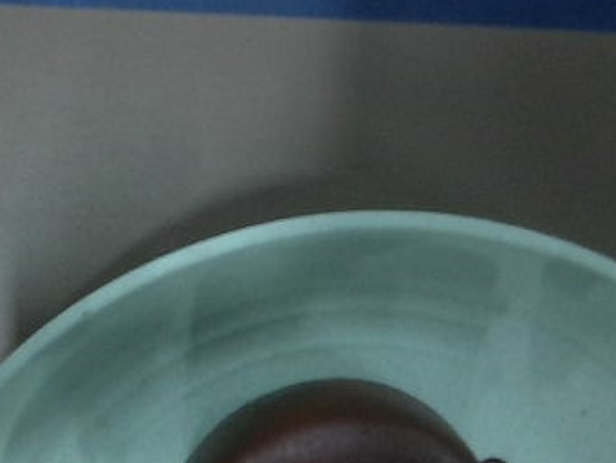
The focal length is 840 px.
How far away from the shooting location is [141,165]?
0.564ft

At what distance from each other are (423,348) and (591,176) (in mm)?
51

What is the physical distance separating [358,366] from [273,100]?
2.28 inches

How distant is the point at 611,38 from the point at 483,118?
31mm

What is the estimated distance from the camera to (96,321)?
0.152 metres

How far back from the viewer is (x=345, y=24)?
6.79 inches

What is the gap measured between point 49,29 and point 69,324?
6.2cm

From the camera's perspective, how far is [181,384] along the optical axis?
0.173 meters

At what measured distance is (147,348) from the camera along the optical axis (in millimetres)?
166

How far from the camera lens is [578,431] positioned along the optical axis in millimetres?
181

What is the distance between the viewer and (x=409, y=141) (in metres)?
0.177

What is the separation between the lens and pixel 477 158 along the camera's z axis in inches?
7.03

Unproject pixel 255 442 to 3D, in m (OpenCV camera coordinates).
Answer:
(-0.010, 0.038, 0.152)

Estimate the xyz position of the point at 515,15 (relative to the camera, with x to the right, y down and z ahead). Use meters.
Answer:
(0.043, -0.045, 0.176)

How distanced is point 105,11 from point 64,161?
0.032m

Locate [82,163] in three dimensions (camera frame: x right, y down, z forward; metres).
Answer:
(-0.047, -0.014, 0.171)

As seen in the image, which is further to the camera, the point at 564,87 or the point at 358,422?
the point at 564,87

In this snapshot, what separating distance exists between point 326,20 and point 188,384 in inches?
3.16

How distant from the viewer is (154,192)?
0.567ft
